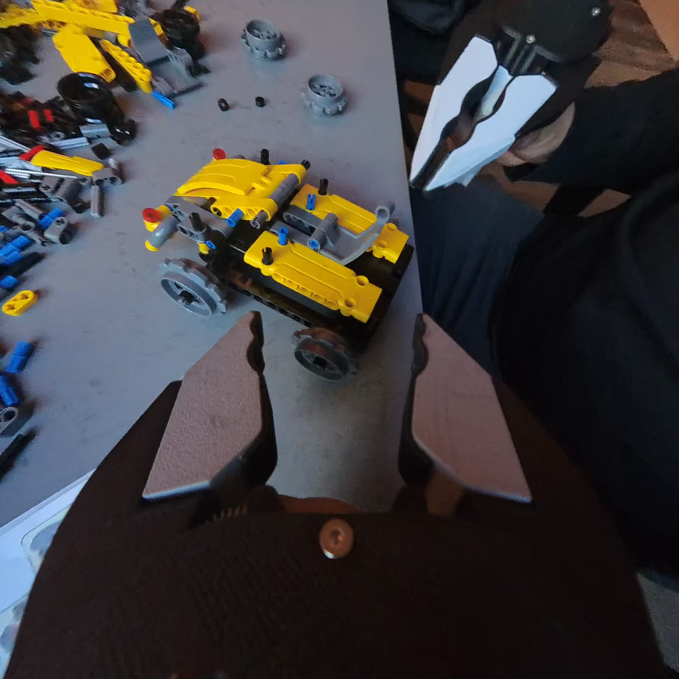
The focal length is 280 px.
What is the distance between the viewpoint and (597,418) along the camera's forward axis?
219 millimetres

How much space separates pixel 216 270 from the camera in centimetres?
15.9

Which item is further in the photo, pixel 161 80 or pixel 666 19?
pixel 666 19

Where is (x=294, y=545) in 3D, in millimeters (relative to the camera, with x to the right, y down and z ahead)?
(-8, 35, 49)

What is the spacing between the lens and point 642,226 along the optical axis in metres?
0.22

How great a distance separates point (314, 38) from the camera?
28.2 cm

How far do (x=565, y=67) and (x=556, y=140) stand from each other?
6.0 centimetres

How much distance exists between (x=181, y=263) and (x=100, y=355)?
0.240 feet

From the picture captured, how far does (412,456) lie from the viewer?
71mm

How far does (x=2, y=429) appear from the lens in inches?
5.21

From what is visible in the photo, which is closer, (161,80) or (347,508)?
(347,508)

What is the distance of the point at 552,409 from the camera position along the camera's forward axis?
25.0 centimetres

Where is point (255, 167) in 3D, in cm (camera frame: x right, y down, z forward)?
(-4.6, -9.3, 15.4)

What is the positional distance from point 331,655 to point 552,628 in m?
0.03

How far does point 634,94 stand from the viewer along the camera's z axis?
0.25 meters

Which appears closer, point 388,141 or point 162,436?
point 162,436

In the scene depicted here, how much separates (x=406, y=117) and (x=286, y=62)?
0.97 metres
